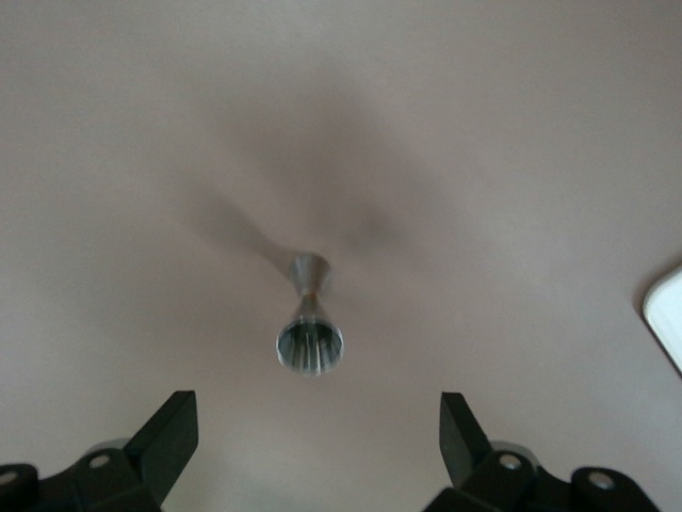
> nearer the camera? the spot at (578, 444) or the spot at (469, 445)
the spot at (469, 445)
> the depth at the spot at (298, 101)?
0.330 meters
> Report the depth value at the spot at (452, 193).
0.373 meters
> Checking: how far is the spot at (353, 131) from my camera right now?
0.343 meters
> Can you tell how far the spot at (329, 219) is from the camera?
0.375 meters
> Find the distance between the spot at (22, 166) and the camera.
0.335 meters
